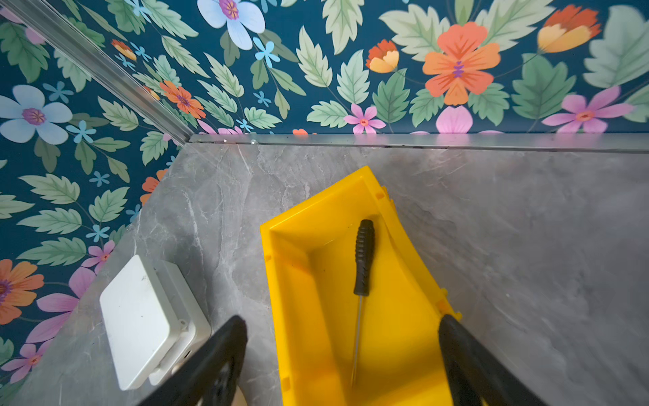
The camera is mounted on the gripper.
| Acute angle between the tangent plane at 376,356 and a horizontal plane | 2 degrees |
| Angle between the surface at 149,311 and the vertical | 89 degrees |
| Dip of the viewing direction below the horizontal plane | 53 degrees |
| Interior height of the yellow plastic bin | 75 millimetres |
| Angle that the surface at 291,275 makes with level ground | 88 degrees |
